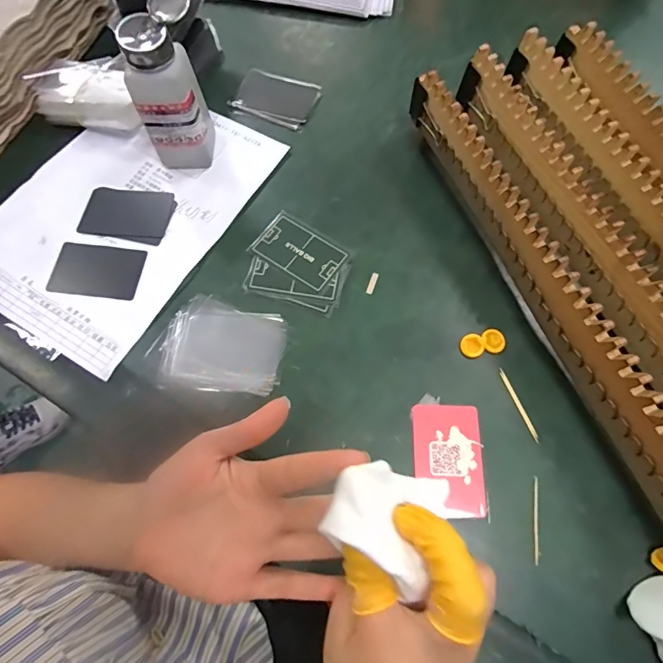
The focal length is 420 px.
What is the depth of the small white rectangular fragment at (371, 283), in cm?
39.8
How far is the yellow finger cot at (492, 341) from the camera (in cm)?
37.2
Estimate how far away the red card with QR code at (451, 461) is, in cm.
34.2
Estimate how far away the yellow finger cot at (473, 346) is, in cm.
37.3
